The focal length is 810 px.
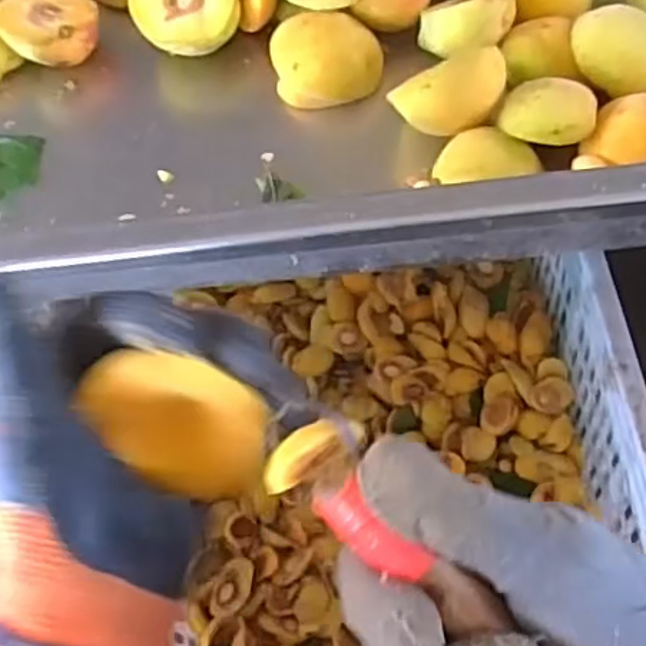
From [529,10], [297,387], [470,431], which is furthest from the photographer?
[297,387]

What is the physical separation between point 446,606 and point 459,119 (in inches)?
10.94

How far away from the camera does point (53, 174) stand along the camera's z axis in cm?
49.0

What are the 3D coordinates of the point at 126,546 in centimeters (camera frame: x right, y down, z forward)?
(-6.2, 7.2, 26.6)

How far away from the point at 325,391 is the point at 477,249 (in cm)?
28.5

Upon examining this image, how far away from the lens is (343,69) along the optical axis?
47.7 centimetres

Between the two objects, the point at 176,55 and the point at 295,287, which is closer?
the point at 176,55

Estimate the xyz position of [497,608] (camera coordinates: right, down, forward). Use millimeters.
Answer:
(54, 87, 241)

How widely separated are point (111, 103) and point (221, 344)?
0.992 ft

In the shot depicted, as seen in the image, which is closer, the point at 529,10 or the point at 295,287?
the point at 529,10

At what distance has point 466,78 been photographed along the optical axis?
0.421 meters

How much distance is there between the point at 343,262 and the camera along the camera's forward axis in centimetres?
46.9

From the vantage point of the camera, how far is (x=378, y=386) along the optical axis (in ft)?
2.324

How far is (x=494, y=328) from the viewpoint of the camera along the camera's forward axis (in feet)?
2.224

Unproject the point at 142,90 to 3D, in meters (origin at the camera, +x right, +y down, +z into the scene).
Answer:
(-0.111, -0.145, 0.520)

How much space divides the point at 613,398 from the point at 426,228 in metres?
0.223

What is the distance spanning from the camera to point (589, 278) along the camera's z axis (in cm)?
55.0

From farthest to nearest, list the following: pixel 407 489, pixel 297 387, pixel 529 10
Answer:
pixel 297 387
pixel 529 10
pixel 407 489

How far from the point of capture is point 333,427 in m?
0.241

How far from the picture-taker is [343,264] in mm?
468

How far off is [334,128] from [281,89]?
3.9 centimetres

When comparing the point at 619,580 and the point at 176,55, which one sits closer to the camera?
the point at 619,580

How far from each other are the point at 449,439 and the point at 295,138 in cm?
29.0
